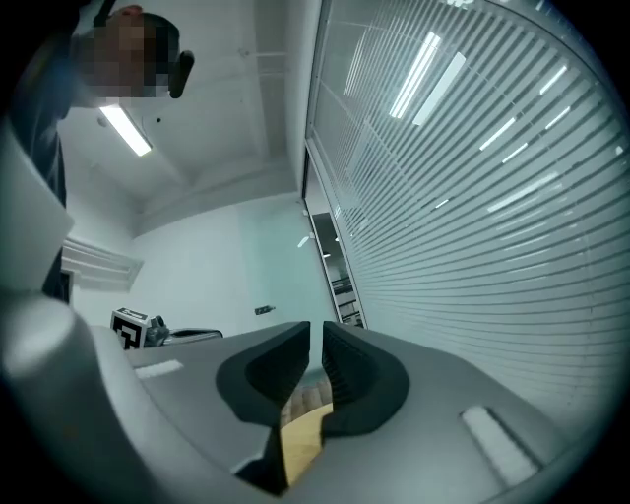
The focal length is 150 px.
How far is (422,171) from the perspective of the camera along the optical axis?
0.350 m

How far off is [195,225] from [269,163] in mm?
1575

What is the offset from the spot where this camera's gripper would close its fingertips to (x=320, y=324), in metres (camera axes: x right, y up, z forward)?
(0.051, -0.847, 1.567)

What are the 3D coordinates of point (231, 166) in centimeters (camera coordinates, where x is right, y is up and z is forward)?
(-149.9, 145.9, 222.1)

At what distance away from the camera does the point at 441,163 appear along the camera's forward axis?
285 mm

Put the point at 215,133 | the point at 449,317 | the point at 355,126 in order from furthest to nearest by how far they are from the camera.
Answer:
the point at 215,133 > the point at 355,126 > the point at 449,317

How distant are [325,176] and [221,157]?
219.4 centimetres

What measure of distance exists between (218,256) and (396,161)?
2.074 m

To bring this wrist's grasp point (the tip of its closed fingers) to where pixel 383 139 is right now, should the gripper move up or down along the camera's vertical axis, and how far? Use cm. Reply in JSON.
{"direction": "up", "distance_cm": 45.7}

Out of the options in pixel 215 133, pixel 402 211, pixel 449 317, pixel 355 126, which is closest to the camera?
pixel 449 317

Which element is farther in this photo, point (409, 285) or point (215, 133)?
point (215, 133)

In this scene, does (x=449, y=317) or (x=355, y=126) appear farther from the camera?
(x=355, y=126)

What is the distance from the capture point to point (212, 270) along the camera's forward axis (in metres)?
1.685

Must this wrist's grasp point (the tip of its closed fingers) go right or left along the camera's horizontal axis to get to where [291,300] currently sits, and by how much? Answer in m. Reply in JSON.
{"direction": "left", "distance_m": 0.289}

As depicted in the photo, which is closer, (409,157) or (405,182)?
(409,157)

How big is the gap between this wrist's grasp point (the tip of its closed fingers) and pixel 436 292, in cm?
48.5

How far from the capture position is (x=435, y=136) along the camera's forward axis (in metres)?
0.268

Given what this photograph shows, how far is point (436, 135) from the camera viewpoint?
264mm

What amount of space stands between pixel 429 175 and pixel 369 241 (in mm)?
419

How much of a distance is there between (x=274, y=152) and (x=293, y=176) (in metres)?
0.646

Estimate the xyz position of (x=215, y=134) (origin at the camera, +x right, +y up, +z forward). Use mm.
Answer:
(-1489, 1688, 1598)

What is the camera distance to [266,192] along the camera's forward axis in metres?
2.163

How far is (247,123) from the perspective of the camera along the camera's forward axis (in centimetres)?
166.6

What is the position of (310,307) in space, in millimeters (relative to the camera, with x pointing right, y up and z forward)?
(-74, -697, 1709)

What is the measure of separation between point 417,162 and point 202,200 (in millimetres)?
2798

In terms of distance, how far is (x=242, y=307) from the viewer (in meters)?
1.610

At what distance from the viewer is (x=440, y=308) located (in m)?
0.375
